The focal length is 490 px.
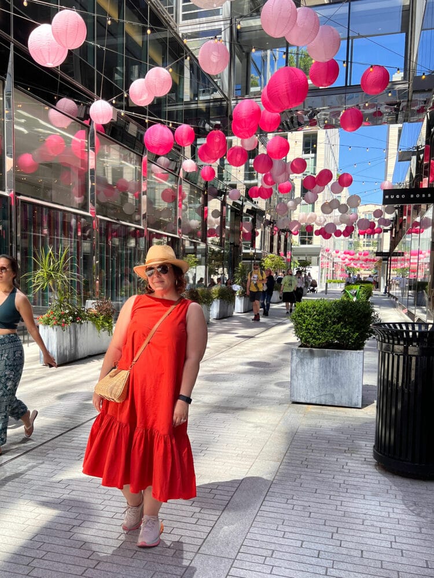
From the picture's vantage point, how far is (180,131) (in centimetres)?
1258

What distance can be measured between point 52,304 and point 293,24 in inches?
246

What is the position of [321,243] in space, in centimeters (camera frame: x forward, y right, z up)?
(7625, 1610, 709)

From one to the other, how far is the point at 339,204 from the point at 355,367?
1697 cm

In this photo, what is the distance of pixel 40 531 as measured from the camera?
316 centimetres

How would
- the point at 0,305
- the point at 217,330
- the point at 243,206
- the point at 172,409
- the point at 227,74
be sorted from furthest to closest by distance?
the point at 243,206, the point at 227,74, the point at 217,330, the point at 0,305, the point at 172,409

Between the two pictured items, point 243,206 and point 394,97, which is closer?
point 394,97

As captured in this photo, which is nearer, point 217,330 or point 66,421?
point 66,421

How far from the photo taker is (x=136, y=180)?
17.0m

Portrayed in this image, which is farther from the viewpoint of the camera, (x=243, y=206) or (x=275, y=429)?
(x=243, y=206)

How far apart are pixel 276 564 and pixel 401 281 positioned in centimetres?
2327

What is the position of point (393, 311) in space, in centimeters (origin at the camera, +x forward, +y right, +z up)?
(2505, 892, -113)

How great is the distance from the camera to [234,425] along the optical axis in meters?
5.47

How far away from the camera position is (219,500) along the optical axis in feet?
12.0

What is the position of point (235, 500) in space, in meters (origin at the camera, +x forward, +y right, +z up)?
(3.63, 0.14, -1.56)

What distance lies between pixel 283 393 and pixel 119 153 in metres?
11.2

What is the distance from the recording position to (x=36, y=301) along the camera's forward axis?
11219 millimetres

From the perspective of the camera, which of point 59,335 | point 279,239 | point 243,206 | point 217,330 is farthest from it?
point 279,239

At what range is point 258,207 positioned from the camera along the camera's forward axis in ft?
113

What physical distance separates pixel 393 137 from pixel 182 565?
239 feet

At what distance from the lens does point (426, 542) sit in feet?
10.2

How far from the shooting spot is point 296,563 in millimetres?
2832

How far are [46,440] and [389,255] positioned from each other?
126 ft
